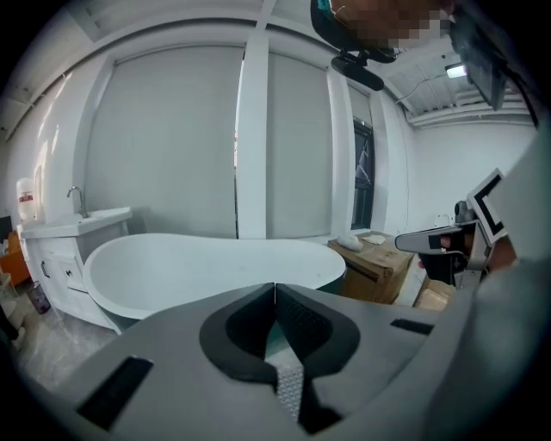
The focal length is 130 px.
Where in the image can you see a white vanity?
(61, 241)

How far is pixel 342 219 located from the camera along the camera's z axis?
1.293 metres

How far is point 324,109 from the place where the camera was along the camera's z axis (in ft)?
3.722

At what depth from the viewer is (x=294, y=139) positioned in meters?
1.102

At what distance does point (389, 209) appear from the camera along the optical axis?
152.6 cm

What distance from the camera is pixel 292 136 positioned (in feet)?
3.582

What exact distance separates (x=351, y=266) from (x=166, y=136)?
162.7 centimetres

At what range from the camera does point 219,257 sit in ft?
2.794

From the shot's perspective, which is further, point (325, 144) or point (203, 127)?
point (325, 144)

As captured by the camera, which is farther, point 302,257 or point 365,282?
point 302,257

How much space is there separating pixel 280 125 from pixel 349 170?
0.796 metres

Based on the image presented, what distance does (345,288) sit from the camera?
29.06 inches

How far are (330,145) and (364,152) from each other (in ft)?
2.933

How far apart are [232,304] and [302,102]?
64.07 inches

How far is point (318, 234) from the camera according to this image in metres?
1.407

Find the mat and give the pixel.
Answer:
(291,388)

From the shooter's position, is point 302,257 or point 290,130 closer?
point 302,257

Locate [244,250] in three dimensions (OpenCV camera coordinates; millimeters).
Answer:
(-219, 211, 914)

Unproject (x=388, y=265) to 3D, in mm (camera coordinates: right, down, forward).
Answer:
(592, 234, 536)
